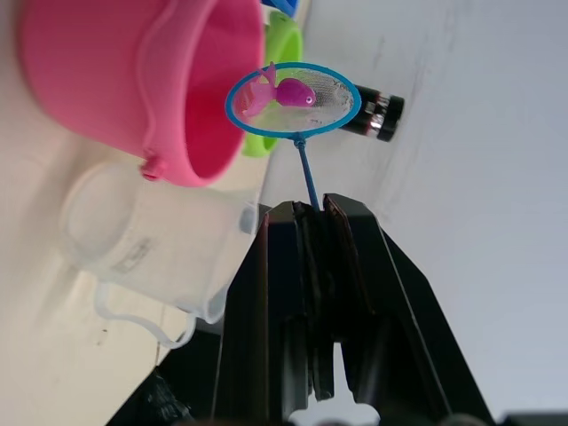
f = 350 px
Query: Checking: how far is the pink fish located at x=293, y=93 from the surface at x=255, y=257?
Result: 13.7 cm
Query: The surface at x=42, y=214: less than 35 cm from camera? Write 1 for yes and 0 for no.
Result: 1
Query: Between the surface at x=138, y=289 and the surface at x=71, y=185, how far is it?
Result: 8.1 cm
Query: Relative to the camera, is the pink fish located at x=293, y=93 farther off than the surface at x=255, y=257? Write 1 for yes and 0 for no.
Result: 1
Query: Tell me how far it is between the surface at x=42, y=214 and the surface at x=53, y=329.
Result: 9.4 cm
